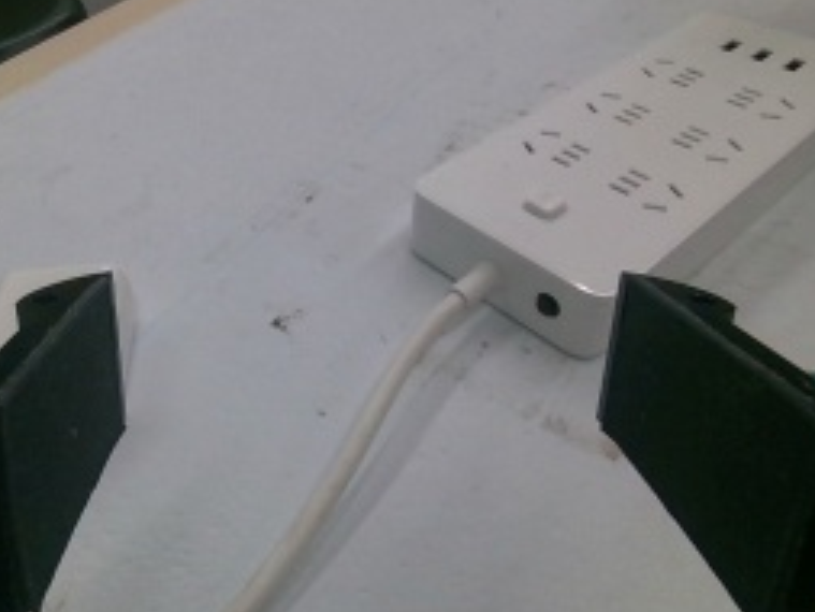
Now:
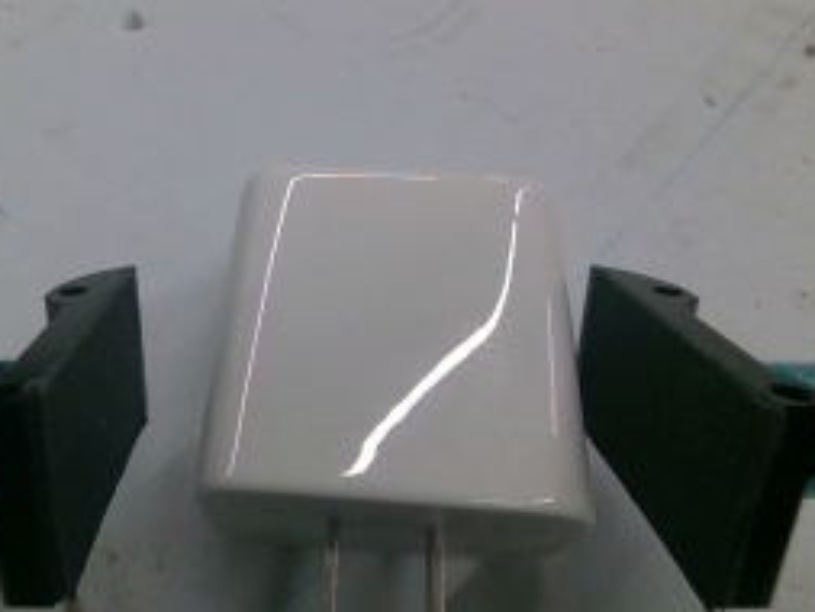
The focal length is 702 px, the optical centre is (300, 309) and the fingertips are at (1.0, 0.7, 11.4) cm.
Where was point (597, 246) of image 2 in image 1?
[179, 297]
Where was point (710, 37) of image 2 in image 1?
[263, 198]
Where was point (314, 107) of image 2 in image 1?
[61, 255]
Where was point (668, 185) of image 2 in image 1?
[222, 266]
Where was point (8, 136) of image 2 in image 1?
out of view
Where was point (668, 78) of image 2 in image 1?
[237, 220]
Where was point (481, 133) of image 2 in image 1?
[140, 255]
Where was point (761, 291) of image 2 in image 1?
[250, 304]
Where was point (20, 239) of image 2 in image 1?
out of view
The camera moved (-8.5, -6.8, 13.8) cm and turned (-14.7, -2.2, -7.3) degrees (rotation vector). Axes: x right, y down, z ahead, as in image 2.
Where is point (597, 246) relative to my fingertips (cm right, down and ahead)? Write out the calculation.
In image 1: (179, 297)
Lens distortion: small
Corrected for the turn = (179, 297) rotated by (14.7, 2.2, 7.3) degrees = (217, 99)
Disparity in x = 217 - 597 = -380 px
Pixels from centre = 217 - 300 = -83 px
Depth = (focal length * move right - pixels from centre * move ahead) / disparity = (702 * (-8.5) - (-83) * 13.8) / (-380) = (-5967 - (-1145.4)) / (-380) = -4821.6 / (-380) = 12.7 cm
Right of the camera = (x - centre x) * depth / focal length = (597 - 300) * 12.7 / 702 = 5.4 cm
Down from the camera = (y - centre y) * depth / focal length = (246 - 309) * 12.7 / 702 = -1.1 cm
Offset = (right, down, depth) - fingertips = (5.4, -1.1, 12.7) - (1.0, 0.7, 11.4) = (4.4, -1.8, 1.3) cm
Between the fingers? no
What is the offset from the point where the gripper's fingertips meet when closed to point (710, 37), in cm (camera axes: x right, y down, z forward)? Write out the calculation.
In image 1: (263, 198)
Lens distortion: small
Corrected for the turn = (263, 198) rotated by (14.7, 2.2, 7.3) degrees = (316, -1)
Disparity in x = 316 - 710 = -394 px
Pixels from centre = 316 - 300 = 16 px
Depth = (focal length * move right - pixels from centre * move ahead) / disparity = (702 * (-8.5) - 16 * 13.8) / (-394) = (-5967 - 220.8) / (-394) = -6187.8 / (-394) = 15.7 cm
Right of the camera ≈ 9.3 cm
Down from the camera ≈ -6.2 cm
Offset = (right, down, depth) - fingertips = (9.3, -6.2, 15.7) - (1.0, 0.7, 11.4) = (8.3, -6.9, 4.3) cm
Between the fingers? no
